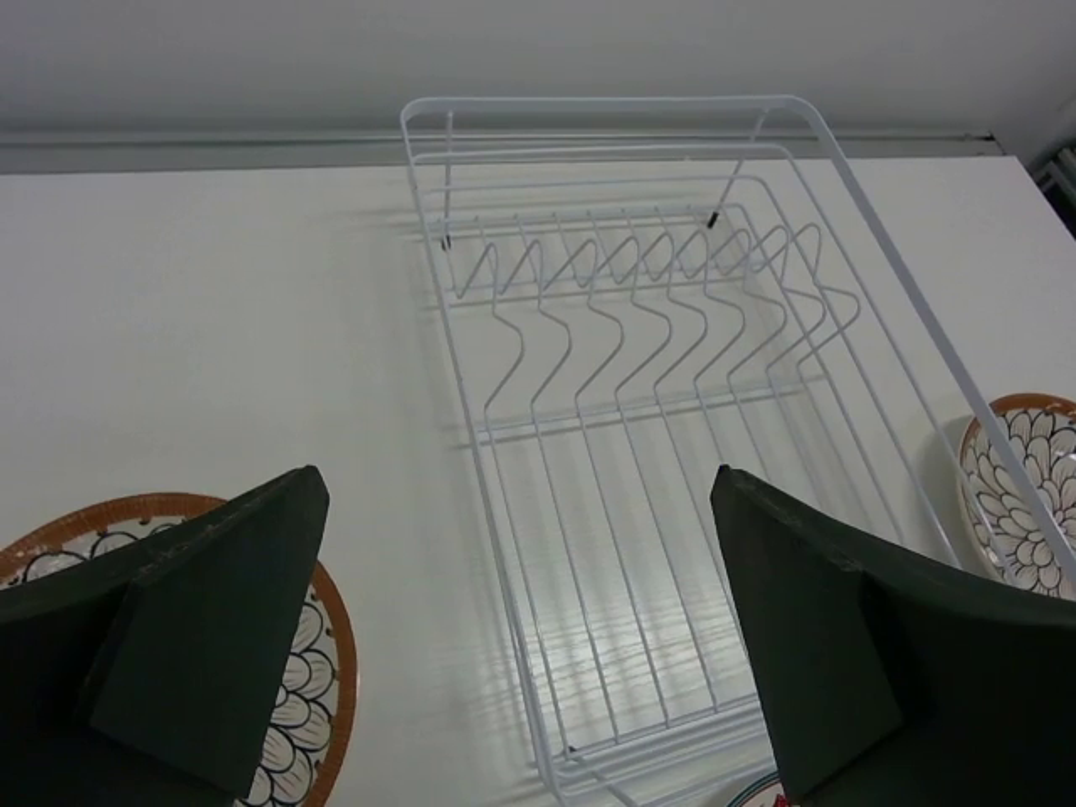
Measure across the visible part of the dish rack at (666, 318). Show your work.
Actual span ≈ 31.4 cm
Edge pixels: (477, 468), (960, 364)
Apparent span = √((960 − 477)² + (468 − 364)²) = 494 px
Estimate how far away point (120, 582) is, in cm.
8.2
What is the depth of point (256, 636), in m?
0.113
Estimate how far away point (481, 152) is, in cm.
55.3
